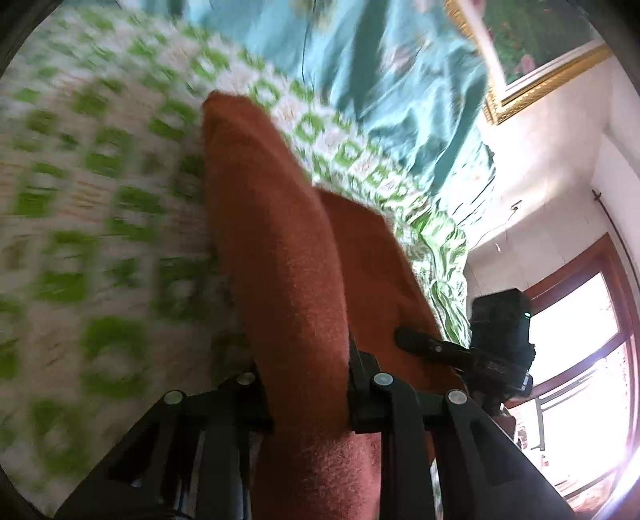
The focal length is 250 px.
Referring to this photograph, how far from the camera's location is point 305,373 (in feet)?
0.25

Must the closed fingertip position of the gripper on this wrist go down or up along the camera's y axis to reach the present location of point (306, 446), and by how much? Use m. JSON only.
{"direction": "down", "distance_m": 0.024}

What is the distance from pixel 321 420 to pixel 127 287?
0.385 ft

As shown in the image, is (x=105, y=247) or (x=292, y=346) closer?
(x=292, y=346)

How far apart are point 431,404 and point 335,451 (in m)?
0.04

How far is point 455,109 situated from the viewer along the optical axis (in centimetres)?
36.9

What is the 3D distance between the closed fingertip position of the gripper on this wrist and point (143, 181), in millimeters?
156

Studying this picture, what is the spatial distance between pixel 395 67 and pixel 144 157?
0.34 m

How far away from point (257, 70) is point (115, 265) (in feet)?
0.85

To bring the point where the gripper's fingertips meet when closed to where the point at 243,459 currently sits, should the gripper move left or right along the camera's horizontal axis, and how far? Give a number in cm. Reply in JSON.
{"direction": "left", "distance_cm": 2.0}

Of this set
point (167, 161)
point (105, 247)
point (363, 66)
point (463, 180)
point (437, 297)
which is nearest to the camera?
point (105, 247)

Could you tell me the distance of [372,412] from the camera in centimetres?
7.0

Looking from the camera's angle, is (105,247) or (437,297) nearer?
(105,247)

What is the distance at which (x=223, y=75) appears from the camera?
0.634 ft

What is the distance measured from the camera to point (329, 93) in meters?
0.30

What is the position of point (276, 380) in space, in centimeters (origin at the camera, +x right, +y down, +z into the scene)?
(-1.3, 3.8, 7.7)

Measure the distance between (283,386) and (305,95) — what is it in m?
0.33

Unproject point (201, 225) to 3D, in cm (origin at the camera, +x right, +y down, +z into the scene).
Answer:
(-8.2, -3.1, 16.2)

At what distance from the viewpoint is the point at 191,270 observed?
0.14 meters

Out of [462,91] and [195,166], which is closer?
[195,166]

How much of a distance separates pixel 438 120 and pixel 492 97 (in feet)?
1.34

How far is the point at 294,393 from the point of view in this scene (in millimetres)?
74

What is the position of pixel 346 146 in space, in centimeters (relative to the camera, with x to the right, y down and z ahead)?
(4.7, -18.5, 33.9)

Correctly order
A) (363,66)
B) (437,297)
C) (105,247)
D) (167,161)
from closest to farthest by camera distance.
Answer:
(105,247), (167,161), (363,66), (437,297)

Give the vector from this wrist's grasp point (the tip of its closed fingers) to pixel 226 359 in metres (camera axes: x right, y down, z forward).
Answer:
(-0.052, 0.019, 0.002)

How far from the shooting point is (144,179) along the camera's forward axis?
0.451 ft

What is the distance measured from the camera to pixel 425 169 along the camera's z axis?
479 millimetres
